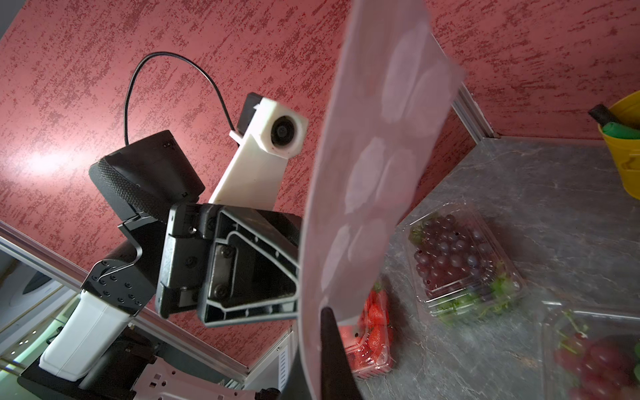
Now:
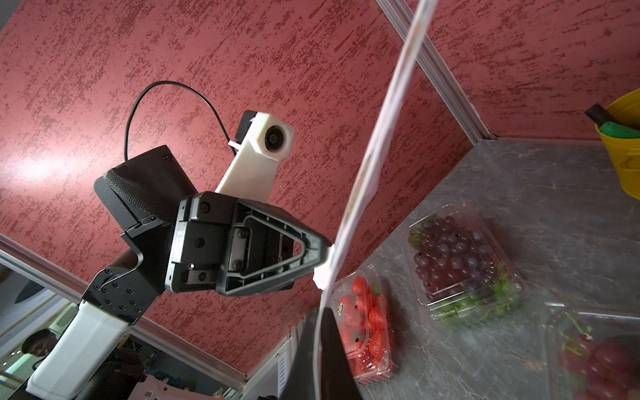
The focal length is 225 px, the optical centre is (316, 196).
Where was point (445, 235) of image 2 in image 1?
[446, 233]
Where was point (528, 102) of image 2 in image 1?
[532, 101]
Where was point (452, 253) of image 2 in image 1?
[451, 251]
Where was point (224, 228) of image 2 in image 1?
moved
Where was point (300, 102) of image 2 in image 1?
[303, 99]
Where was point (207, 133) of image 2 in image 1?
[210, 130]
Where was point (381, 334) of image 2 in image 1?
[380, 329]
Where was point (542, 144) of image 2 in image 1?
[545, 143]
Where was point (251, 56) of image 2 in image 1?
[254, 53]
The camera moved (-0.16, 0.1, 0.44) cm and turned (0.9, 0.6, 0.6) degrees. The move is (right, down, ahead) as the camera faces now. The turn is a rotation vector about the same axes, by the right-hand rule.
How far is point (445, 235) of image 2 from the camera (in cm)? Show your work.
In image 1: (446, 233)
Lens distortion: small
With the camera's turn undone = (446, 233) rotated by (-0.9, -0.6, -0.6) degrees = (444, 235)
Disparity in x = 444 - 445 = -1 px, too small to triangulate
Estimated depth ≈ 42.1 cm
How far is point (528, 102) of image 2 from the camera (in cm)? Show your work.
In image 1: (532, 101)
Lens distortion: small, but non-square pixels can throw off triangulation
Estimated depth ≈ 47.4 cm
